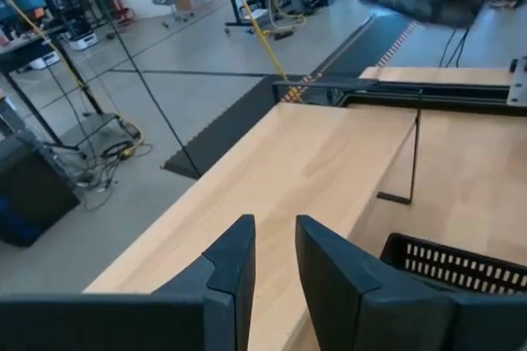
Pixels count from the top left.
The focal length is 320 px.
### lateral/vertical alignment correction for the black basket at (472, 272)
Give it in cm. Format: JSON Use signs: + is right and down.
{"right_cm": 23.2, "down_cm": 15.4}

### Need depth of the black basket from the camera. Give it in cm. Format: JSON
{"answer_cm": 33.4}

